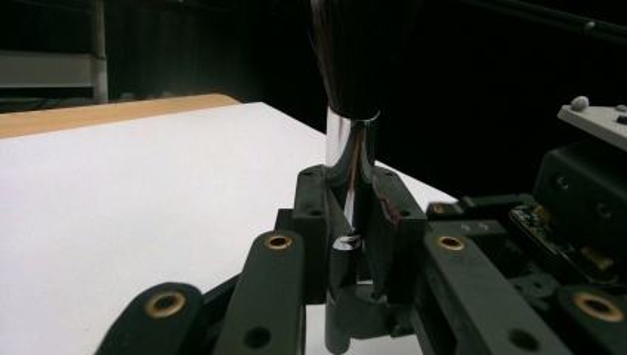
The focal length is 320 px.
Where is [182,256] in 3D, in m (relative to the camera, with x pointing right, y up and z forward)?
(-0.102, -0.062, 0.250)

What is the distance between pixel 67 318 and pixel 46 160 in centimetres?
18.6

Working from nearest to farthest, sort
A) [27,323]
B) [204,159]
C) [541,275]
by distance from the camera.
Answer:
[541,275] → [27,323] → [204,159]

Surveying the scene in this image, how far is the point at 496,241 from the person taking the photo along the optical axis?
6.04 inches

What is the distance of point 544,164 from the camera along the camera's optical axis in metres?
0.153

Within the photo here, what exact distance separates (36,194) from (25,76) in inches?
59.58

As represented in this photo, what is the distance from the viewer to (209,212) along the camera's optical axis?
304 mm

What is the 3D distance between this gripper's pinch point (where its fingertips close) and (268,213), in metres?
0.224

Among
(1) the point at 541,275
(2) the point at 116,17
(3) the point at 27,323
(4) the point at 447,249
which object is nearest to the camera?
(4) the point at 447,249

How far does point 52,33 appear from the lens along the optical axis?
1.339 metres

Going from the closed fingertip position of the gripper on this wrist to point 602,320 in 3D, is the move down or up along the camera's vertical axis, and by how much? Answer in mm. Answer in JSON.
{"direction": "down", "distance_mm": 16}

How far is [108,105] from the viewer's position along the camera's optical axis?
0.471 m

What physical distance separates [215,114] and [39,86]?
1384 millimetres

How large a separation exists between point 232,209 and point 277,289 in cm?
27.0

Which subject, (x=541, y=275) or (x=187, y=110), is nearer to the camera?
(x=541, y=275)

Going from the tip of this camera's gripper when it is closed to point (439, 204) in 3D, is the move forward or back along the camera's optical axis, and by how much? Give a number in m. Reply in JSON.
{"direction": "forward", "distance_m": 0.056}

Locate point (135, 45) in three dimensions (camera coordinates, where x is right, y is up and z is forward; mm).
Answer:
(-1087, 810, 1945)

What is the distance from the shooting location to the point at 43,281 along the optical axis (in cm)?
20.1

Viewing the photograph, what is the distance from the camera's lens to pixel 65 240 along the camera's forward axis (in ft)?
0.760

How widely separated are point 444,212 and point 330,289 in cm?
8.1

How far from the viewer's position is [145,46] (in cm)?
200.0

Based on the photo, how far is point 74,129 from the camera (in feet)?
1.172

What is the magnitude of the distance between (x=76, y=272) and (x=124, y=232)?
0.152 ft

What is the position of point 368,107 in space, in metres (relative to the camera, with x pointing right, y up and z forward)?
(0.013, 0.017, 0.076)

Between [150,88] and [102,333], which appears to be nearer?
[102,333]

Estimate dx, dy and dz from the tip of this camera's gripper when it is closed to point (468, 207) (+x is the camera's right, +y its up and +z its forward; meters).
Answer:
(0.069, -0.009, 0.052)
